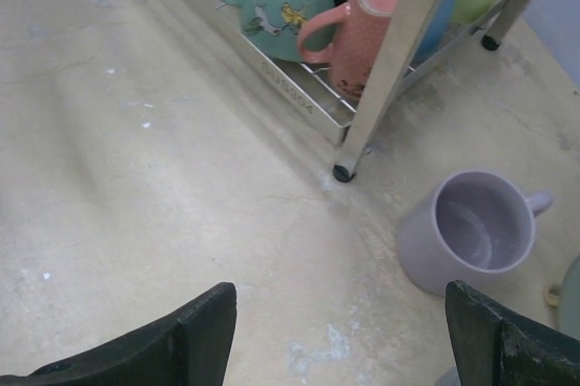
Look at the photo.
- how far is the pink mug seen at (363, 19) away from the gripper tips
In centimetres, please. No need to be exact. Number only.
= 25
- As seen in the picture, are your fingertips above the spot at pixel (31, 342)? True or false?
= True.
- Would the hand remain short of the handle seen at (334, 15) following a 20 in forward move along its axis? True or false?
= False.
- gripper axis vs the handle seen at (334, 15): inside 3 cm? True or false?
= True.
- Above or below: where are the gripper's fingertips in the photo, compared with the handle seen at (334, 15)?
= Below.
